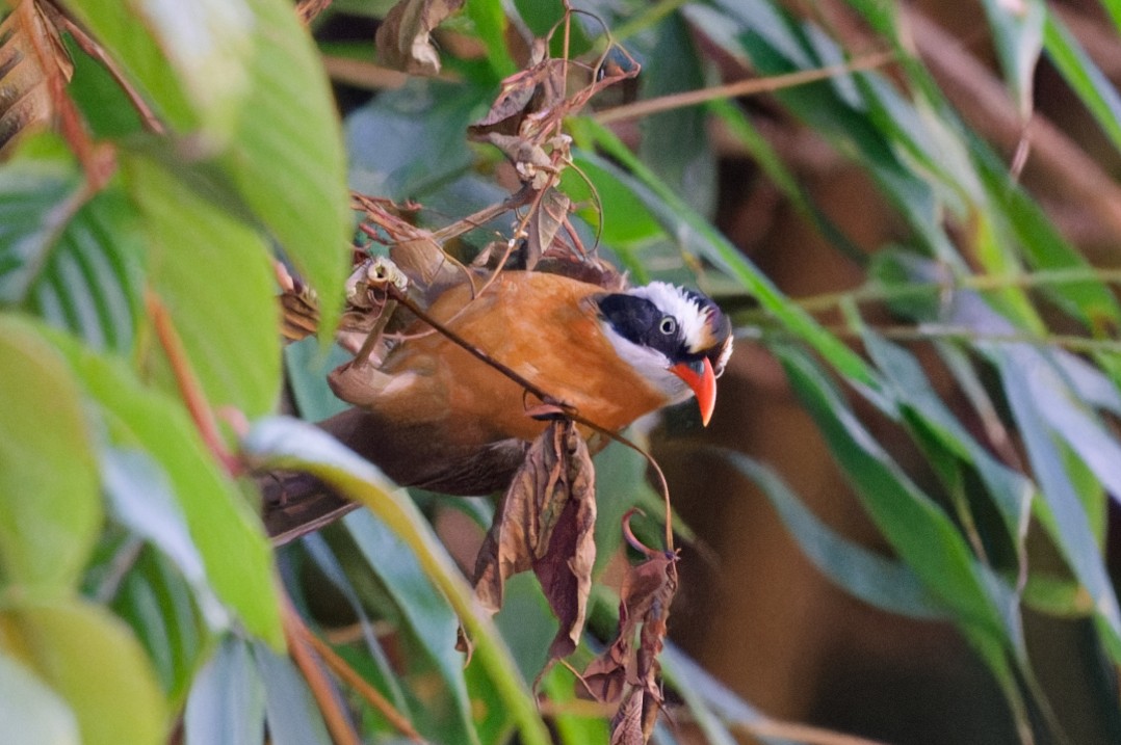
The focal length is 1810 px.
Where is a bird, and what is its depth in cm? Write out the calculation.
Location: (544, 347)
Endpoints: (329, 428), (729, 320)
Size in the image = sqrt((729 - 329)^2 + (428 - 320)^2) = 414 px
True size ≈ 14.7 cm
Depth = focal length * true size / size in the image = 1810 * 14.7 / 414 = 64.3 cm
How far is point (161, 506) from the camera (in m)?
0.390
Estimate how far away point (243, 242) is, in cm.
41.4
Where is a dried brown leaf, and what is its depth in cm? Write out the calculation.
Location: (547, 532)
Endpoints: (549, 656), (558, 420)
Size in the image = sqrt((558 - 549)^2 + (656 - 420)^2) = 236 px
True size ≈ 7.0 cm
Depth = focal length * true size / size in the image = 1810 * 7.0 / 236 = 53.7 cm
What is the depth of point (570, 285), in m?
0.679
